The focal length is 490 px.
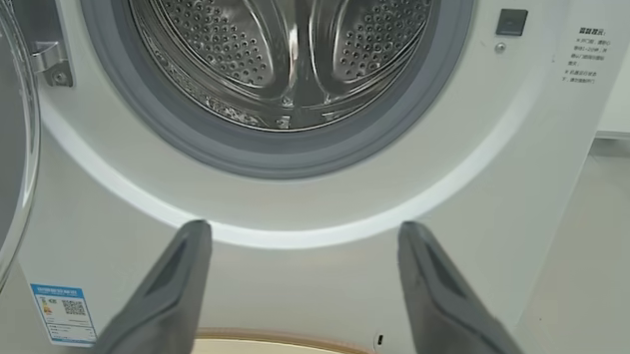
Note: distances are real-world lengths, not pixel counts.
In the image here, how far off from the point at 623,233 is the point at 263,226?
2.484ft

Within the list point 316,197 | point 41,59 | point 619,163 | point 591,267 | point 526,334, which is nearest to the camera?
point 41,59

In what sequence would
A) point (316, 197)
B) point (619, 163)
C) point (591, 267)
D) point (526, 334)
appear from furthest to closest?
point (619, 163)
point (591, 267)
point (526, 334)
point (316, 197)

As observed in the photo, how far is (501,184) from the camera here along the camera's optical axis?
462 millimetres

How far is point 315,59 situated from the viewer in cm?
45.3

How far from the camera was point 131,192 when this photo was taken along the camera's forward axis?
49.3 centimetres

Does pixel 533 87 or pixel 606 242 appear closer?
pixel 533 87

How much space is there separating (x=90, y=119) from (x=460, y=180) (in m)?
0.35

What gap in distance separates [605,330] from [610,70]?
0.49 meters

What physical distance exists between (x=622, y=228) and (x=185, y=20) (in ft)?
2.97

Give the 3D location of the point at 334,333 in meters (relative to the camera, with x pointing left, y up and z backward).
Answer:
(-0.023, -0.185, -0.584)

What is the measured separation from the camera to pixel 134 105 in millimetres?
445

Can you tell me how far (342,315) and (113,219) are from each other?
274 millimetres

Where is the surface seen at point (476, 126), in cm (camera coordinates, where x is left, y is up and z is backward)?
(-14.6, 4.6, -44.6)

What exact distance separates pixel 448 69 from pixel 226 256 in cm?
29.1

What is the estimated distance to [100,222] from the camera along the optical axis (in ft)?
1.65

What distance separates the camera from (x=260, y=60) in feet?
1.49

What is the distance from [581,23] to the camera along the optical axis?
0.38m

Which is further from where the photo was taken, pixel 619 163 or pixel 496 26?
pixel 619 163

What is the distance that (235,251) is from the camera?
519mm

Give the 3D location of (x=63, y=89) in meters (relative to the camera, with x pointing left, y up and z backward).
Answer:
(0.229, 0.080, -0.437)

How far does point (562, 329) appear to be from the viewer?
0.73 m
